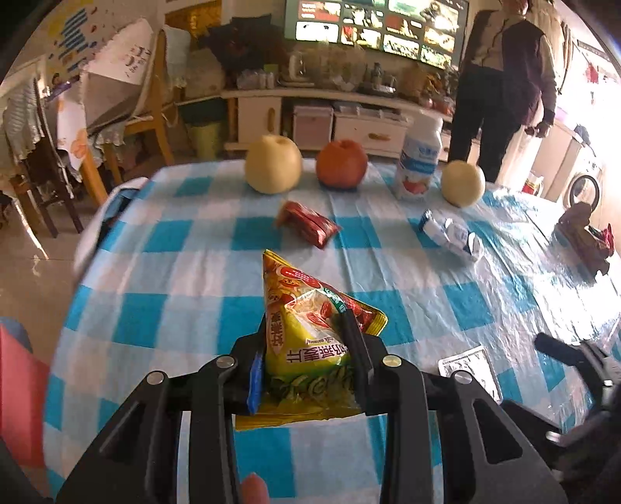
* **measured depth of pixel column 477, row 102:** 73.9 cm.
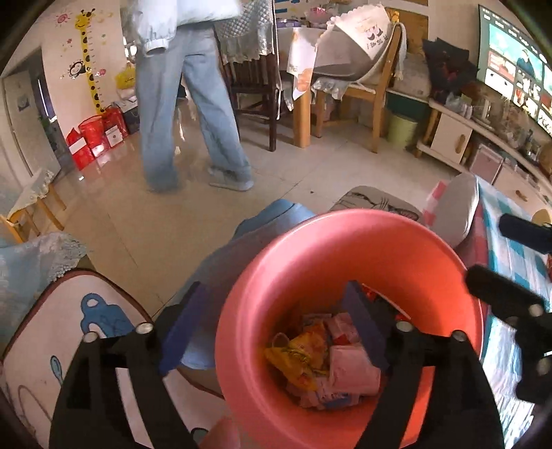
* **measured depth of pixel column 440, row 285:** 16.6 cm.
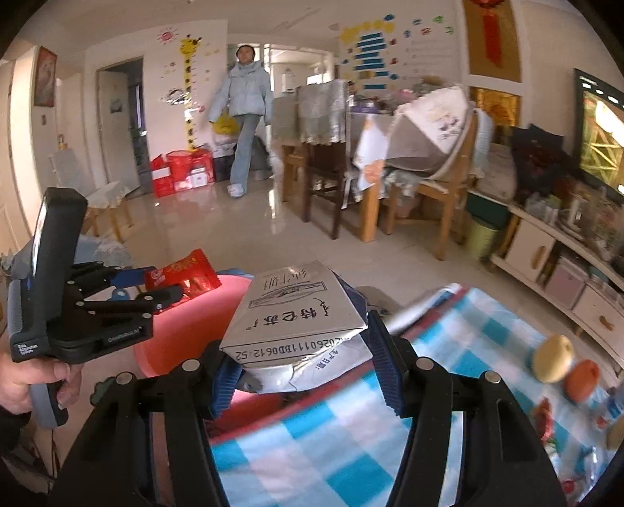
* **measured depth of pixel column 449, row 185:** 112.6 cm.
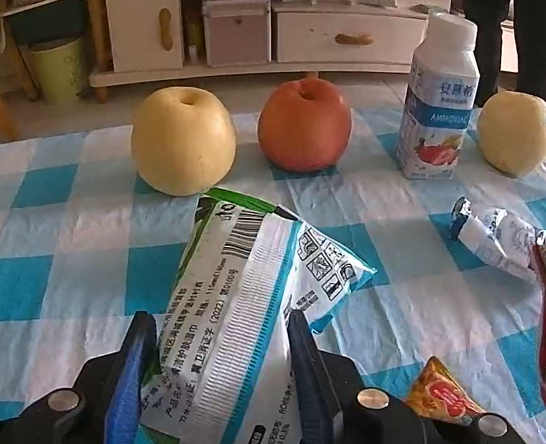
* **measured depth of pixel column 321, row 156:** 31.1 cm.
